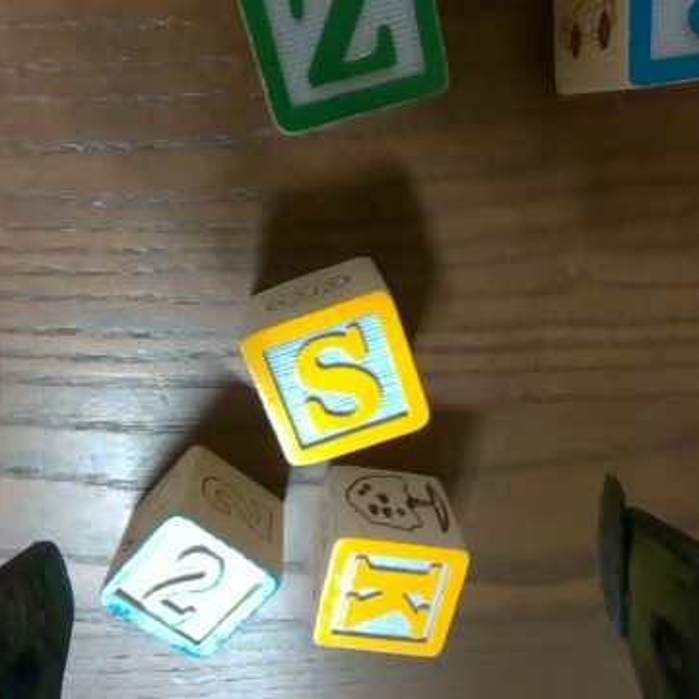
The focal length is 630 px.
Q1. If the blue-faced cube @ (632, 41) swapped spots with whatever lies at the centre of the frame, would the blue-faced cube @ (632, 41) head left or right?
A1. Left

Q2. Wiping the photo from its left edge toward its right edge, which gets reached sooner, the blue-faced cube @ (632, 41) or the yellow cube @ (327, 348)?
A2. The yellow cube

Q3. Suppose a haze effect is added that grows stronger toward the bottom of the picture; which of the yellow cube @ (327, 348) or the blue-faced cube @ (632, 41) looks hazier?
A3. The yellow cube

